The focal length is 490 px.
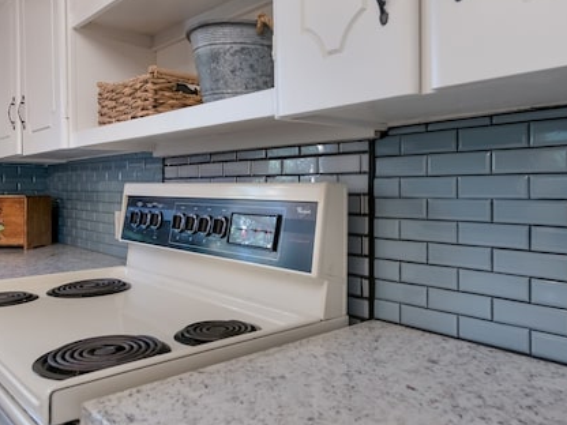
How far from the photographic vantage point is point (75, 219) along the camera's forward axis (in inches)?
106

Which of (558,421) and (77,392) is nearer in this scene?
(558,421)

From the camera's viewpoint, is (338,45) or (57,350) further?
(57,350)

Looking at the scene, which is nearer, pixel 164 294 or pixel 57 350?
pixel 57 350

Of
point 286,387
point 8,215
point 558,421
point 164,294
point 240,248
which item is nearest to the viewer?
point 558,421

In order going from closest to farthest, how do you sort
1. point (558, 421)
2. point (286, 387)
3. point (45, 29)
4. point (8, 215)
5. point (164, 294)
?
point (558, 421) → point (286, 387) → point (164, 294) → point (45, 29) → point (8, 215)

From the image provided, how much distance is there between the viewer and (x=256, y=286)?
48.6 inches

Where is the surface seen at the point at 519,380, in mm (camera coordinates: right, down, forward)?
(379, 269, 775)

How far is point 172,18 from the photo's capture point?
5.54ft

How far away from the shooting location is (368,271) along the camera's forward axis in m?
1.17

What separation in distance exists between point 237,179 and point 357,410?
978mm

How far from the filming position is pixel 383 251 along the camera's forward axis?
114 centimetres

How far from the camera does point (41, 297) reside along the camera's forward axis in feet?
4.89

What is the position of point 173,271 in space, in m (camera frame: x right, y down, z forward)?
(-0.33, 0.18, 1.53)

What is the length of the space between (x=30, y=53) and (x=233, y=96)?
1.31 metres

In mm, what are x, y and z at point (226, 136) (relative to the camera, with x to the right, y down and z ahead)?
(-169, -231, 1511)

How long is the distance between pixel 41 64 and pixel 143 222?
816 mm

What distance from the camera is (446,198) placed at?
101 centimetres

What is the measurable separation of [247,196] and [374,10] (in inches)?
24.5

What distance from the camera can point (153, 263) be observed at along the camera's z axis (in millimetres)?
1640

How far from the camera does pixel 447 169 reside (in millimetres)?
999

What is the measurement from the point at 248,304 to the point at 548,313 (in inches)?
26.9

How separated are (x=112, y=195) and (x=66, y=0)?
0.87 metres
